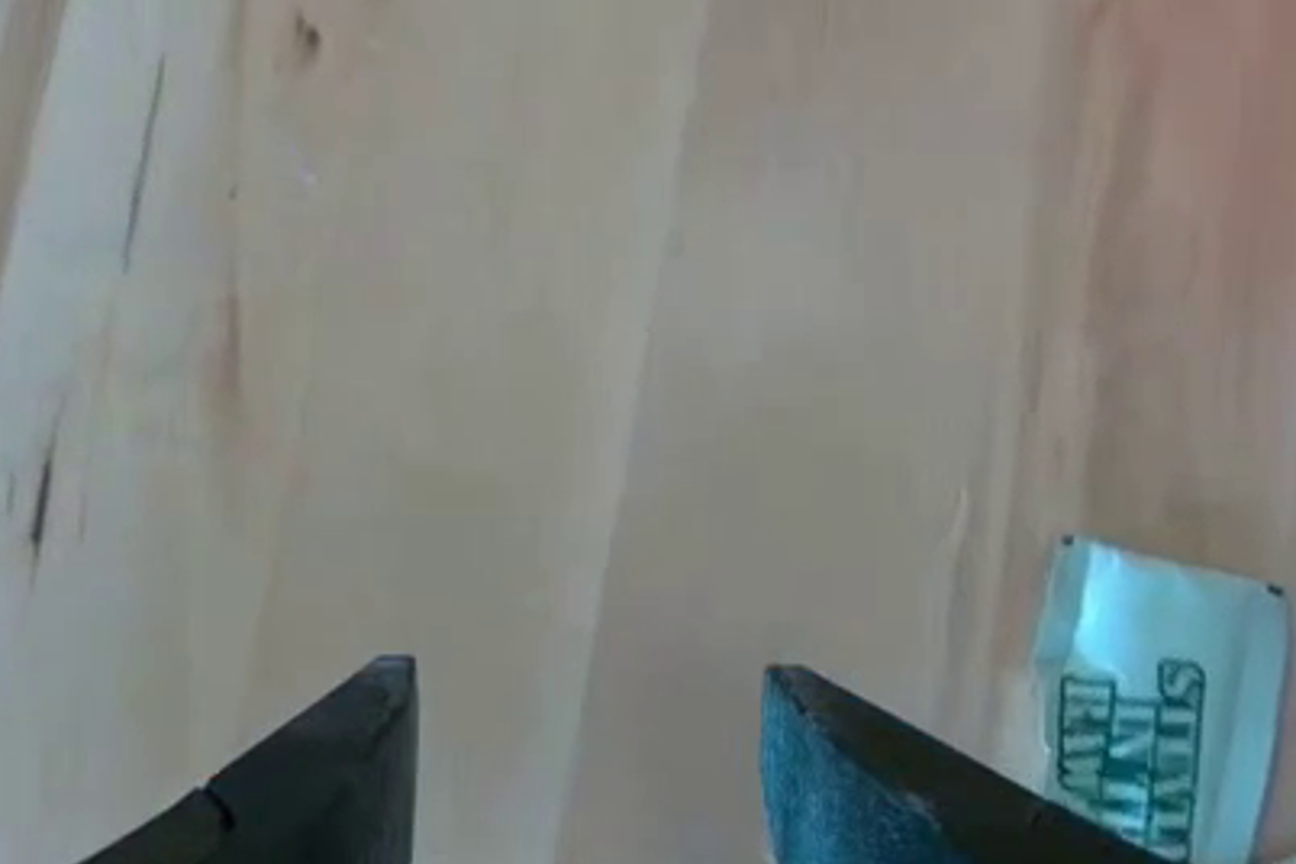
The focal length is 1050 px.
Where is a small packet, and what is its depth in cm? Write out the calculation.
Location: (1165, 636)
Edge pixels: (1038, 681), (1273, 736)
Apparent size = √((1273 - 1038)² + (736 - 681)²) = 241 px
True size ≈ 3.3 cm
Distance from the camera = focal length · true size / apparent size = 1050 · 3.3 / 241 = 14.4 cm
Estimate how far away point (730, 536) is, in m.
0.14
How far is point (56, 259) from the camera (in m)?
0.14
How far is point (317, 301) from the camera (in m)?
0.14
